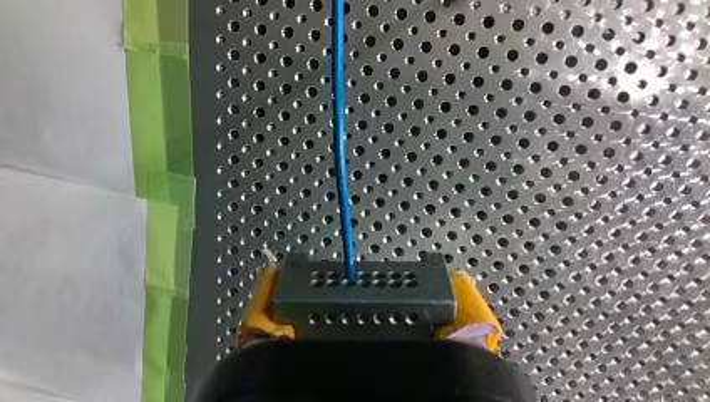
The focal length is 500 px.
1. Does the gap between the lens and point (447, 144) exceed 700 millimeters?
nope
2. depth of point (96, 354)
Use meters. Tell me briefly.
In camera coordinates, point (96, 354) has a depth of 0.493 meters.
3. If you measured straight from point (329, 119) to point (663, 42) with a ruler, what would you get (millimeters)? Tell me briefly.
The actual distance between point (329, 119) and point (663, 42) is close to 235 millimeters.
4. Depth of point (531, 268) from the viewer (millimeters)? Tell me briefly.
Point (531, 268) sits 403 millimeters from the camera.
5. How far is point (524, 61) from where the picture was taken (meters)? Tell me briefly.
Measured from the camera, point (524, 61) is 0.353 meters away.
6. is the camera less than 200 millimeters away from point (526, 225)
nope
